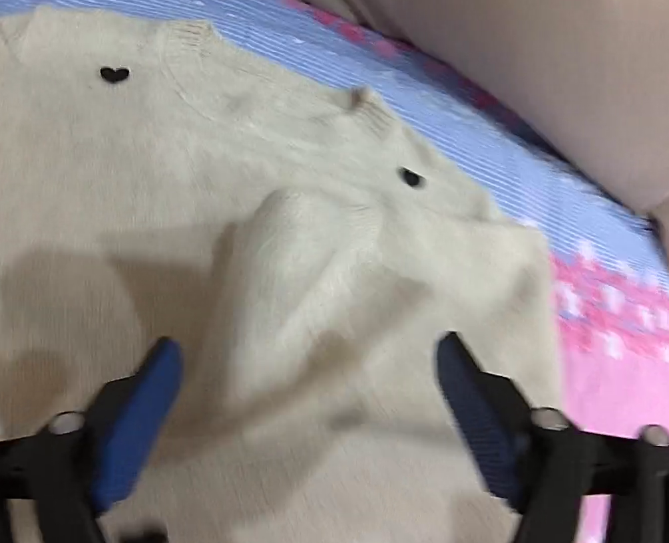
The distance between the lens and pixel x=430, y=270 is 0.239 metres.
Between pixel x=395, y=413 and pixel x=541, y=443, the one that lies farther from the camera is pixel x=395, y=413.
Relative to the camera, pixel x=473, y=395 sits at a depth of 0.091 metres.
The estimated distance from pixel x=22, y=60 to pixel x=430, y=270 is 0.285 metres.
